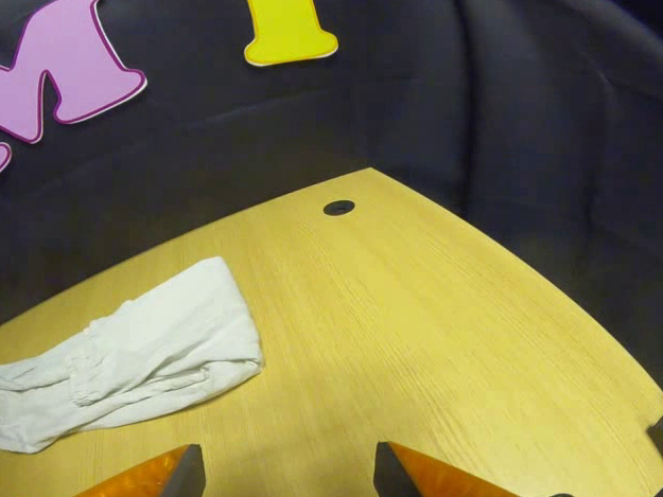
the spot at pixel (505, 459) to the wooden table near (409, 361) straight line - 14.4 cm
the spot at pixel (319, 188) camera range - 69.1 cm
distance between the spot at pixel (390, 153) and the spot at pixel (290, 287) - 43.8 cm
